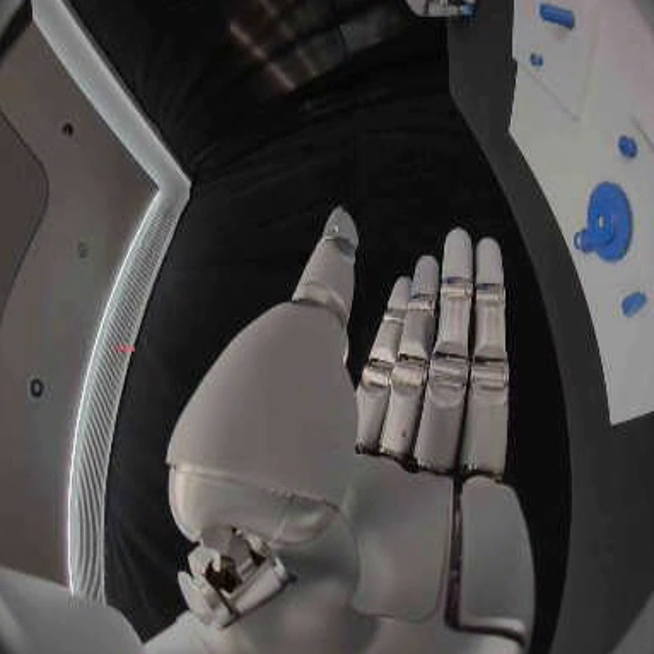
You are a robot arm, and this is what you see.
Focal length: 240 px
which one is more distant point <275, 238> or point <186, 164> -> point <186, 164>
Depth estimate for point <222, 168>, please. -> 155.5 cm
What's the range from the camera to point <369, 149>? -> 93.8 cm
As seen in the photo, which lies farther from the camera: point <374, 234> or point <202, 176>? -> point <202, 176>
